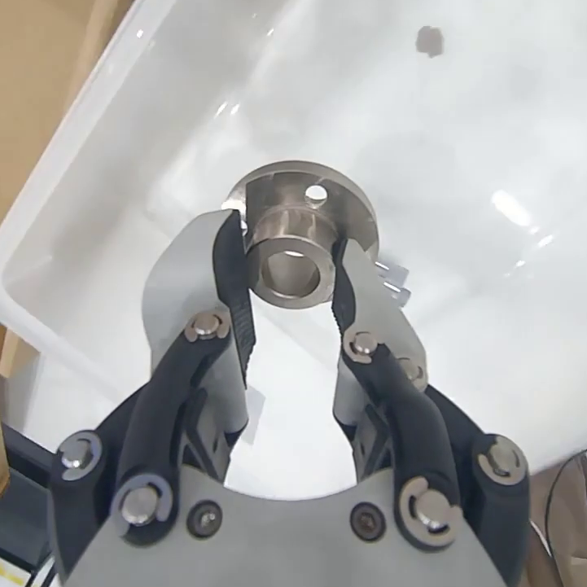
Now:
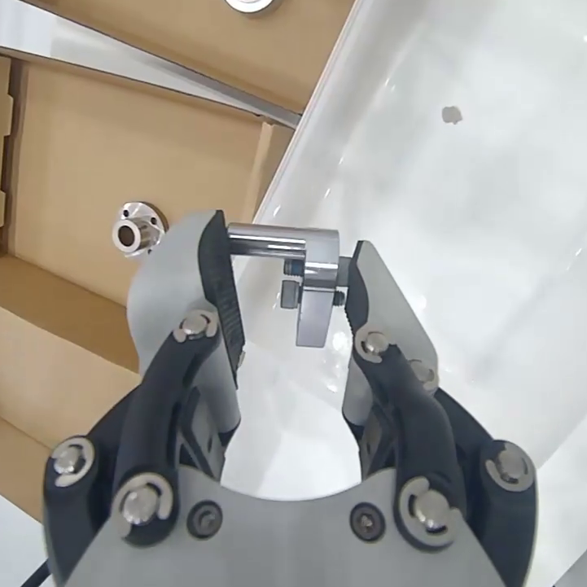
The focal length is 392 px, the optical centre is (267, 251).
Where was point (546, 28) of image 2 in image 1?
out of view
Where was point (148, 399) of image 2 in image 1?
on the gripper
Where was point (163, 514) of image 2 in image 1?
on the gripper
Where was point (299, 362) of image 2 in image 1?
hidden
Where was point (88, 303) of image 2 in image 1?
out of view
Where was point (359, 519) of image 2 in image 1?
on the gripper
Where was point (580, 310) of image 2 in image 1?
[485, 321]
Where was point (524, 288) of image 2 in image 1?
[436, 288]
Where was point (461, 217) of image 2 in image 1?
[393, 190]
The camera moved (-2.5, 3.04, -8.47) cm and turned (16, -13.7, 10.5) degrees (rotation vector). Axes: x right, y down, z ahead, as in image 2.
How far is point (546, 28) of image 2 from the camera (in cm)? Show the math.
In image 1: out of view, so can't triangulate
Depth by eye ≈ 22.6 cm
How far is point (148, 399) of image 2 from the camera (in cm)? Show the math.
In image 1: it moves with the camera, so can't triangulate
Depth by eye ≈ 7.8 cm
